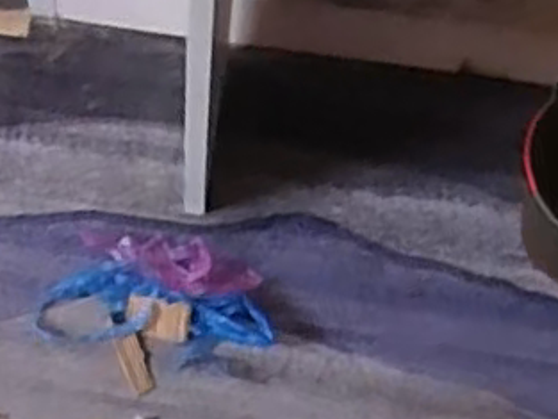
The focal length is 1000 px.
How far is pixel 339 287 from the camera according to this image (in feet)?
4.59

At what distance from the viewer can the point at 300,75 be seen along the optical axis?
5.191 ft

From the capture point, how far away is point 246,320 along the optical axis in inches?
53.03

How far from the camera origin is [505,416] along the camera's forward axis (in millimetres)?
1325

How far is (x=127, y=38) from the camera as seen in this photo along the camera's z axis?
1552mm

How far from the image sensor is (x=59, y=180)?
1.44 metres

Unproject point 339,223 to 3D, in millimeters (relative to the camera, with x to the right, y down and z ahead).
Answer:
(81, 22, 1432)

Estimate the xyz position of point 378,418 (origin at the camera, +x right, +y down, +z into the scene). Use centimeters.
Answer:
(12.7, 27.3, 131.2)

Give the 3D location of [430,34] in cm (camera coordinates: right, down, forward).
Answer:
(21.3, -24.9, 153.2)

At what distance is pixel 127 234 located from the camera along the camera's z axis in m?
1.41

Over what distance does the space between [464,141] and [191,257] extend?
47.4cm

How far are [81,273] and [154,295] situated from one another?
0.11 meters

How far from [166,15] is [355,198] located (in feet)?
1.26

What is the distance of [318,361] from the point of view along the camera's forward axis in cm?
133.8

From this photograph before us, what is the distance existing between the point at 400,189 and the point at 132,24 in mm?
471

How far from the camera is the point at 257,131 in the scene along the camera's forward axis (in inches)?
61.52
